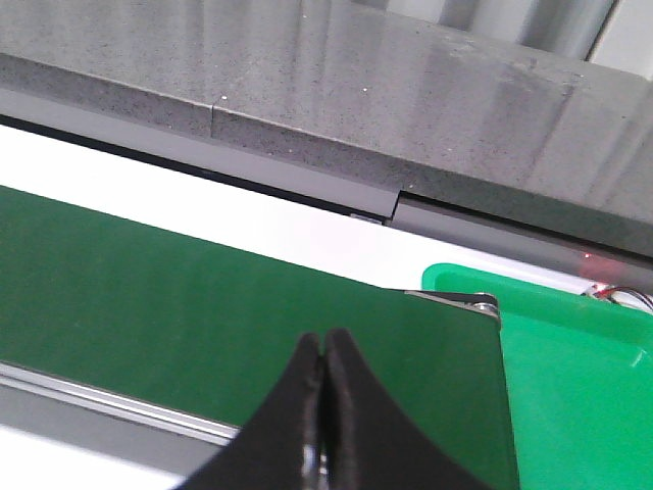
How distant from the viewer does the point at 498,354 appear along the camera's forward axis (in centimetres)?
37.1

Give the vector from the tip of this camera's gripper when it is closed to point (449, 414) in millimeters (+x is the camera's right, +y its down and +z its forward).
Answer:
(78, 84, 206)

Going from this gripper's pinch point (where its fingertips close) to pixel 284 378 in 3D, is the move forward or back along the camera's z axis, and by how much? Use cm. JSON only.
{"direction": "back", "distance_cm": 2.6}

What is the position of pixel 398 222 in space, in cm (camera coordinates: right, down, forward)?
(9.0, -1.3, 59.9)

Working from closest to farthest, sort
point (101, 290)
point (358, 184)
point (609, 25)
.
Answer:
point (101, 290) < point (358, 184) < point (609, 25)

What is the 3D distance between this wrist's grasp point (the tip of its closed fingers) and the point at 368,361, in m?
0.235

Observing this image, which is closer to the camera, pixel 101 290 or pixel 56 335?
pixel 56 335

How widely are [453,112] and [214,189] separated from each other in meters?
0.326

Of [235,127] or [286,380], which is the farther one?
[235,127]

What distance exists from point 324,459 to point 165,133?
21.19 inches

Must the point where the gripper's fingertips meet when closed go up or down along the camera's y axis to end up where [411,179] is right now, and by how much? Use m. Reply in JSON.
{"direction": "up", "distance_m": 0.091}

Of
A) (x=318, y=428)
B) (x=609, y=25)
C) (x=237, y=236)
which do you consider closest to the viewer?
(x=318, y=428)

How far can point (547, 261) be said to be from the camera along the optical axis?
592 millimetres

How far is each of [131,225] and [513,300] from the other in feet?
1.205

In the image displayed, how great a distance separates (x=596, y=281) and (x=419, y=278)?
0.223 meters

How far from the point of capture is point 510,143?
621 millimetres

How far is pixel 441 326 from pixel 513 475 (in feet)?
0.370

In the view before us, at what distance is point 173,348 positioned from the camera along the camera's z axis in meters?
0.321

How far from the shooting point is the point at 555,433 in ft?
1.340

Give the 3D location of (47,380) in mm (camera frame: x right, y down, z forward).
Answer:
(-159, 85, 292)

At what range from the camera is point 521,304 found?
50.7 cm

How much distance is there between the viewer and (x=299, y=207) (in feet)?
1.934

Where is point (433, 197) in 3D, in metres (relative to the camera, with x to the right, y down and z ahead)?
(0.121, -0.039, 0.554)

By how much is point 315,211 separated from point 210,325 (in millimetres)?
273

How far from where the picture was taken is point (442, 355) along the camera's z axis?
14.18 inches

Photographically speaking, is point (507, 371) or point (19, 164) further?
point (19, 164)

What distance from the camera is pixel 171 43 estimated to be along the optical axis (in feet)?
2.140
